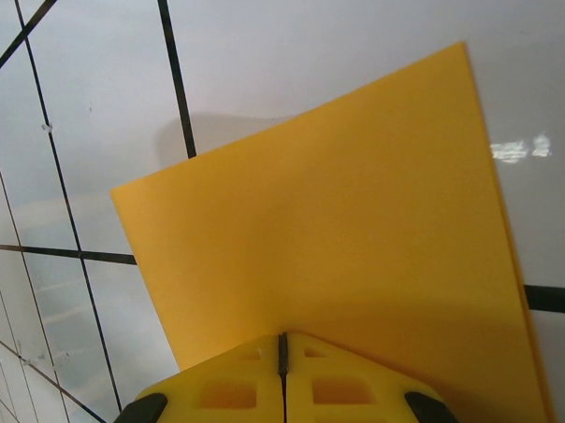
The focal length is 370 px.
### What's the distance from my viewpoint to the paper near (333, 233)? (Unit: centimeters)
Looks like 7.5 cm.

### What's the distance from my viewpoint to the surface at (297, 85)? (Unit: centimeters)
Looks like 7.6 cm.

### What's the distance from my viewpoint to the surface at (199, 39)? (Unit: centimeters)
Looks like 9.1 cm.

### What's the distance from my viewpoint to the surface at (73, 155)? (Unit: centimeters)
Looks like 15.2 cm.

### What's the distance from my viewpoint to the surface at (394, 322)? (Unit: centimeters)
Looks like 7.1 cm.

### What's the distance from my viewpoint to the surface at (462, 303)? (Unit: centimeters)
Looks like 6.2 cm.

